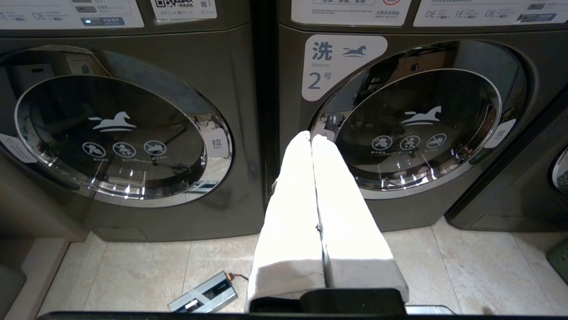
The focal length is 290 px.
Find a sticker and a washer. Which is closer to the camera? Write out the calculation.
Sticker: pixel (338, 54), depth ≈ 53.8 cm
Washer: pixel (419, 79), depth ≈ 61.0 cm
Compare the depths: 53.8 < 61.0
Closer: sticker
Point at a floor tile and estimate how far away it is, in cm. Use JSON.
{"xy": [494, 281], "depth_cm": 109.0}
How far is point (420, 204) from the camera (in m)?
1.040
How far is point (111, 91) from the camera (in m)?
0.594
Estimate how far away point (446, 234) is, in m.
1.206
